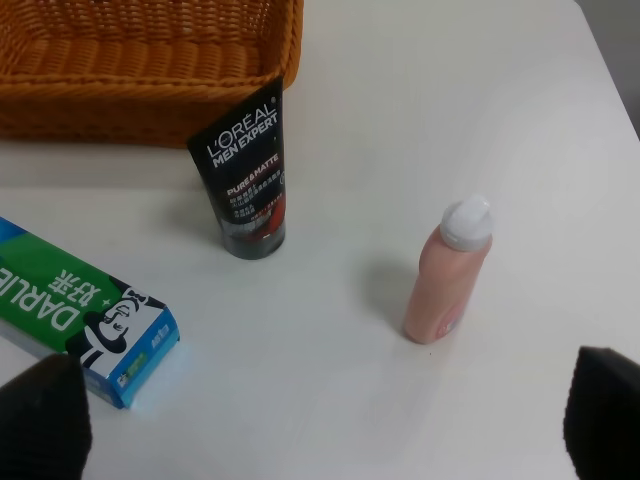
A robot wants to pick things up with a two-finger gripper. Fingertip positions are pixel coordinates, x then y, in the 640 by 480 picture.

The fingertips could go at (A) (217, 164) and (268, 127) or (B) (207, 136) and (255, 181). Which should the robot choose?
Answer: B

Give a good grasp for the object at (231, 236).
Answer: [[193, 187], [294, 111]]

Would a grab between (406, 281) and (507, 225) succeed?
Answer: Yes

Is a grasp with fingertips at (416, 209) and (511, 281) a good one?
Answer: Yes

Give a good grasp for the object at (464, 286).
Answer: [[420, 223], [484, 282]]

